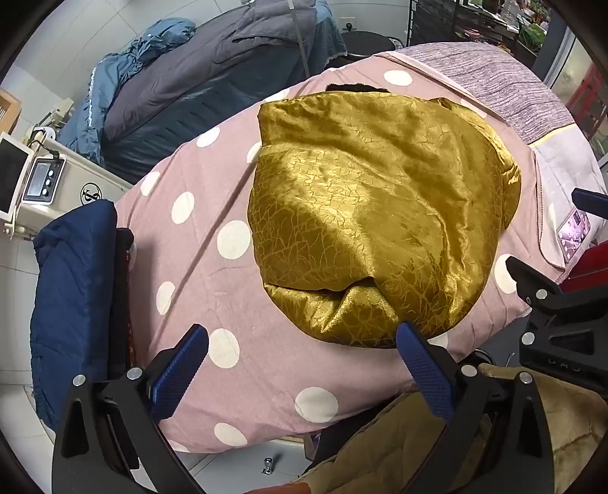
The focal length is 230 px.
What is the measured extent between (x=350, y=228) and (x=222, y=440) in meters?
0.447

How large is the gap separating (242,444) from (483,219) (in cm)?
50.7

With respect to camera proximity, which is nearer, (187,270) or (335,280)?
(335,280)

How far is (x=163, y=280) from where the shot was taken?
41.5 centimetres

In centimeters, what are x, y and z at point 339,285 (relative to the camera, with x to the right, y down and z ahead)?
(2.6, 2.2, 16.0)

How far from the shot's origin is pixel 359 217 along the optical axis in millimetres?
176

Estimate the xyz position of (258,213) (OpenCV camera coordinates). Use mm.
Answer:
(-49, -43, 249)

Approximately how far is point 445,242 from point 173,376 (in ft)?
0.759

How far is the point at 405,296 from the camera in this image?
0.447 ft

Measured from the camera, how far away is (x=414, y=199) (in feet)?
0.715

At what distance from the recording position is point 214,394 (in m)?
0.339

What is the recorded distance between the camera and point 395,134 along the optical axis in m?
0.227

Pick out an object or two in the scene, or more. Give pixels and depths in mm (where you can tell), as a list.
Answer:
- tan garment (418, 448)
- grey quilt (196, 62)
- shiny gold padded jacket (376, 213): 186 mm
- folded navy garment (72, 296)
- phone (574, 236)

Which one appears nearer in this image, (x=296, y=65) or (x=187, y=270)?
(x=187, y=270)

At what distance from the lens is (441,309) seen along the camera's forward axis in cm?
15.8

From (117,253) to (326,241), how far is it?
461 mm

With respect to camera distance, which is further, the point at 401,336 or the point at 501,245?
the point at 501,245

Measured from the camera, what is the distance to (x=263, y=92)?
2.728ft
